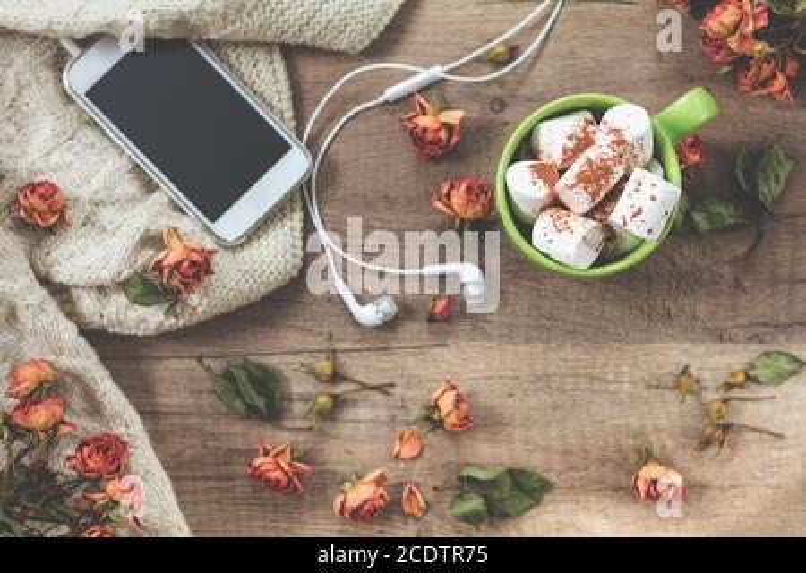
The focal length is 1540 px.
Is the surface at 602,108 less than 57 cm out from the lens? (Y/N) N
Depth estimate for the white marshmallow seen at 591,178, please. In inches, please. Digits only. 30
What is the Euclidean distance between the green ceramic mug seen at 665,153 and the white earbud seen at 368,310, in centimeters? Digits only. 18
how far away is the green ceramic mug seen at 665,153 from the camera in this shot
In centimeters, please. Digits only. 78
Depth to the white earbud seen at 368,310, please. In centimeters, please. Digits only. 83
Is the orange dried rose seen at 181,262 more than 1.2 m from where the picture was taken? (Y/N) N
